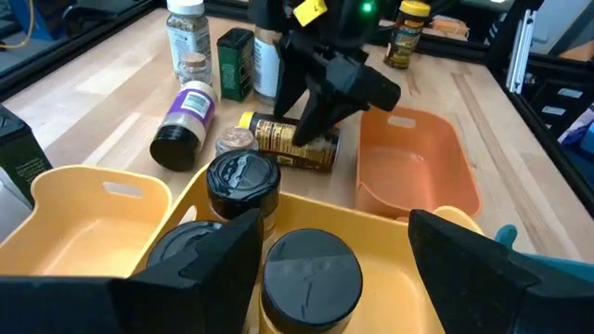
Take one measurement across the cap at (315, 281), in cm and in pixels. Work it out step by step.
True span ≈ 4.2 cm
Endpoints: (263, 281), (362, 281)
Span in the image = 362 - 263 = 99 px
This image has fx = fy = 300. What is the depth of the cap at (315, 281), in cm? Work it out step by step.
Depth = focal length × true span / span in the image = 300 × 4.2 / 99 = 12.7 cm
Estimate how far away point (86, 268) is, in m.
0.226
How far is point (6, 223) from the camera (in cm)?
25.0
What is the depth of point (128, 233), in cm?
25.2
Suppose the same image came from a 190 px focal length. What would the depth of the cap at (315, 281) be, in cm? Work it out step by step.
Depth = focal length × true span / span in the image = 190 × 4.2 / 99 = 8.1 cm
